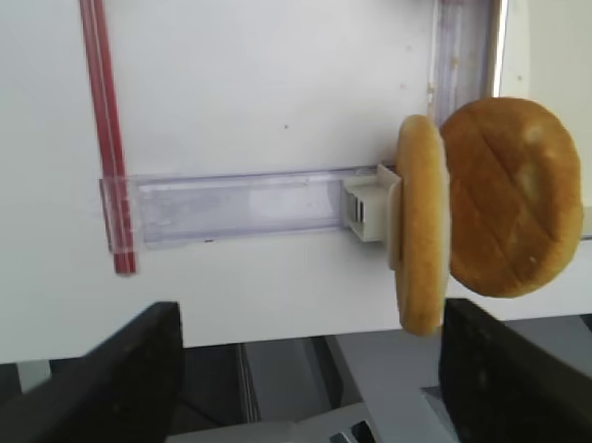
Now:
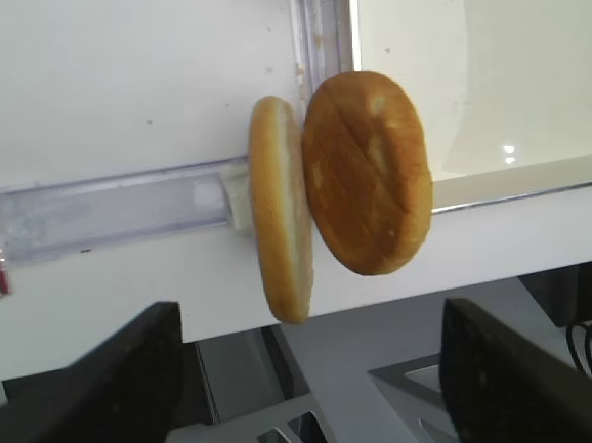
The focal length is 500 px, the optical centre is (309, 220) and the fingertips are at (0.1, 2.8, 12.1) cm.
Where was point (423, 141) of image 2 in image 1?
[579, 173]
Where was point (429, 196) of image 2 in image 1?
[579, 228]
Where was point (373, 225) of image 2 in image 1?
[509, 249]
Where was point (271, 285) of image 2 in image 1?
[417, 297]
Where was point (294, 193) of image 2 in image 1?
[450, 211]
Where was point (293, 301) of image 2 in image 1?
[433, 314]
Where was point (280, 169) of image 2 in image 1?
[442, 187]
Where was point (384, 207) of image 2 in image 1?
[527, 233]
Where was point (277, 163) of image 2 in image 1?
[440, 181]
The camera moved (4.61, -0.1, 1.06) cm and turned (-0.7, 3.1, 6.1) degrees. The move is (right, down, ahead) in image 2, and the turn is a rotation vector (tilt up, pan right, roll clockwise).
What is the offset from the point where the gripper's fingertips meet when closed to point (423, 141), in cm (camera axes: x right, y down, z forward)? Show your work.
Match in image 1: (579, 173)
Lens distortion: small
Corrected for the turn = (579, 173) rotated by (0.7, -3.1, -6.1) degrees = (539, 142)
Parallax in x = 539 - 423 = 116 px
Pixels from centre = 539 - 309 = 230 px
Depth = (focal length * move right - pixels from centre * move ahead) / parallax = (500 * 4.61 - 230 * 1.06) / 116 = (2305 - 243.8) / 116 = 2061.2 / 116 = 17.8 cm
Right of the camera = (x - centre x) * depth / focal length = (423 - 309) * 17.8 / 500 = 4.1 cm
Down from the camera = (y - centre y) * depth / focal length = (141 - 220) * 17.8 / 500 = -2.8 cm
From the fingertips = (right, down, depth) - fingertips = (4.1, -2.8, 17.8) - (0.1, 2.8, 12.1) = (4.0, -5.6, 5.7) cm
Between the fingers? no
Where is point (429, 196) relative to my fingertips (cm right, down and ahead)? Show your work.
Match in image 1: (579, 228)
Lens distortion: small
Corrected for the turn = (579, 228) rotated by (0.7, -3.1, -6.1) degrees = (544, 195)
Parallax in x = 544 - 429 = 115 px
Pixels from centre = 544 - 309 = 235 px
Depth = (focal length * move right - pixels from centre * move ahead) / parallax = (500 * 4.61 - 235 * 1.06) / 115 = (2305 - 249.1) / 115 = 2055.9 / 115 = 17.9 cm
Right of the camera = (x - centre x) * depth / focal length = (429 - 309) * 17.9 / 500 = 4.3 cm
Down from the camera = (y - centre y) * depth / focal length = (196 - 220) * 17.9 / 500 = -0.9 cm
From the fingertips = (right, down, depth) - fingertips = (4.3, -0.9, 17.9) - (0.1, 2.8, 12.1) = (4.2, -3.7, 5.8) cm
Between the fingers? no
